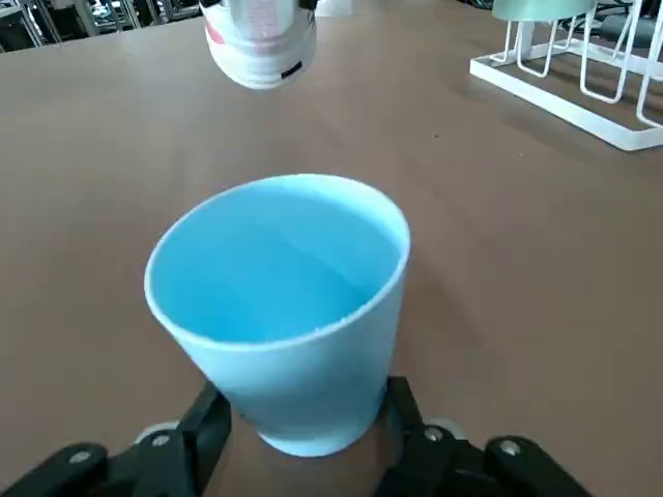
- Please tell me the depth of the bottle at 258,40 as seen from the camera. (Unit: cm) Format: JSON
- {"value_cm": 22}
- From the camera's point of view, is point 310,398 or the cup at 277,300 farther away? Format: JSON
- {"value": "cup at 277,300"}
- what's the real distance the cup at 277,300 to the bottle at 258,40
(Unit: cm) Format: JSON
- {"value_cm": 15}
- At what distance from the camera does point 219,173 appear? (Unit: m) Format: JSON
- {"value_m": 0.34}
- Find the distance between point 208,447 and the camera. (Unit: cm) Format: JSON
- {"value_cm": 12}
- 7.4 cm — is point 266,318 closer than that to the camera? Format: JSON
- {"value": false}
